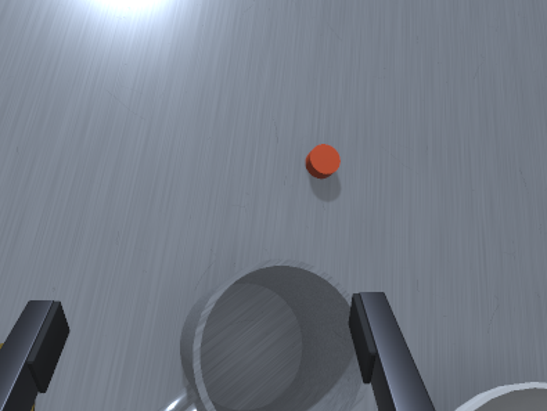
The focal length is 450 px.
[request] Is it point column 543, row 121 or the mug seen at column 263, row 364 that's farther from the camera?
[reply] point column 543, row 121
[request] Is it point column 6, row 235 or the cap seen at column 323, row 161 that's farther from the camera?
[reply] the cap seen at column 323, row 161
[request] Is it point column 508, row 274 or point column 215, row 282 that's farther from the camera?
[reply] point column 508, row 274
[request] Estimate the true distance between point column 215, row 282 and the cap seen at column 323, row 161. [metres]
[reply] approximately 0.111 m
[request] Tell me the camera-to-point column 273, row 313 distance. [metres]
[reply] approximately 0.290 m
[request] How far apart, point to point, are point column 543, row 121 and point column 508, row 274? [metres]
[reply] approximately 0.143 m
